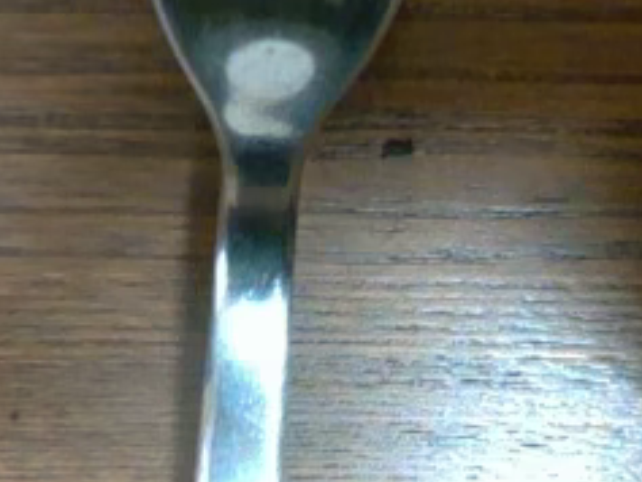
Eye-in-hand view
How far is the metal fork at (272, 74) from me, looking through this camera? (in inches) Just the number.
3.2
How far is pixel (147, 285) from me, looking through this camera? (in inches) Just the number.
3.9
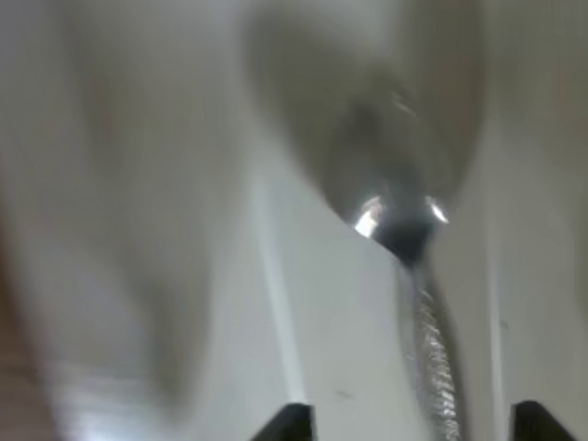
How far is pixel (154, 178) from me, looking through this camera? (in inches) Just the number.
5.6
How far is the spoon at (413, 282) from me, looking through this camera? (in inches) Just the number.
5.7
